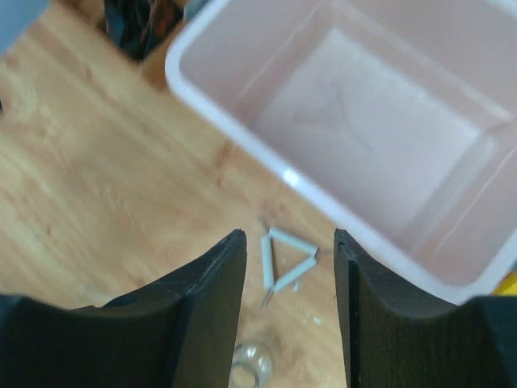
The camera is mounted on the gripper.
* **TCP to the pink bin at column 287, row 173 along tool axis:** 9 centimeters
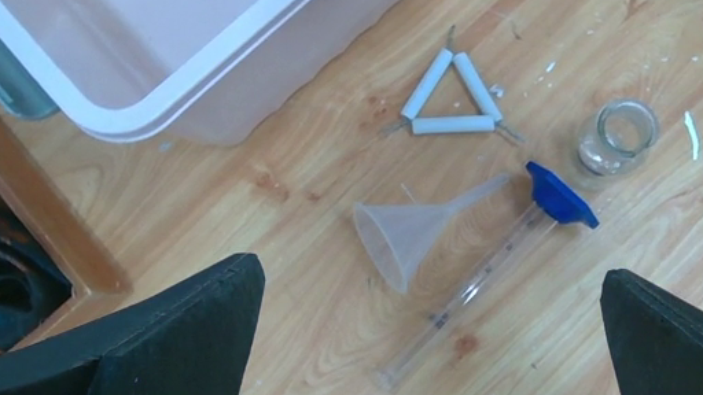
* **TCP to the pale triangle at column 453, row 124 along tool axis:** 21 centimeters
